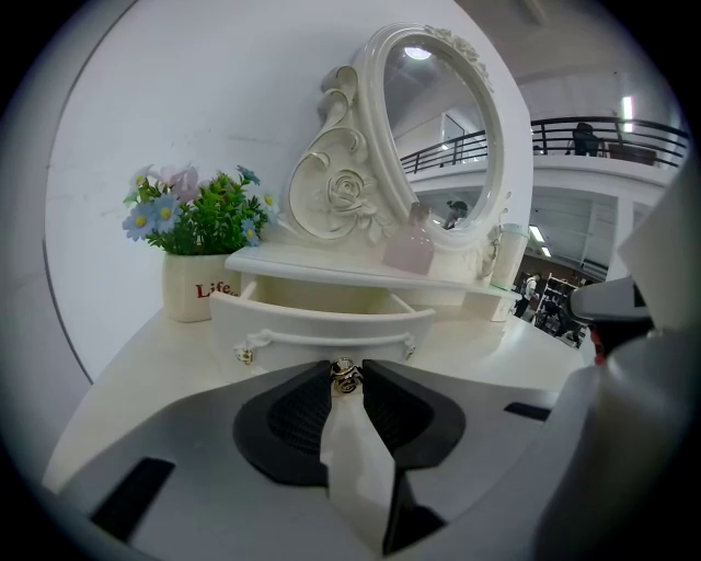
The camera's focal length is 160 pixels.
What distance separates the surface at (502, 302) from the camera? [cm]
I'd say 35.3cm.
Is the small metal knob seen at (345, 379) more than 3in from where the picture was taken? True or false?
True.
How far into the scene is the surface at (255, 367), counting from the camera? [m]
0.100m or so.
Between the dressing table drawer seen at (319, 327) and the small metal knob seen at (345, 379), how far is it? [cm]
About 3.9cm.
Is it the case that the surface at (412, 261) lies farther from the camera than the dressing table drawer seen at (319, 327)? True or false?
True.
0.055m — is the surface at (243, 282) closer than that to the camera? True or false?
False.
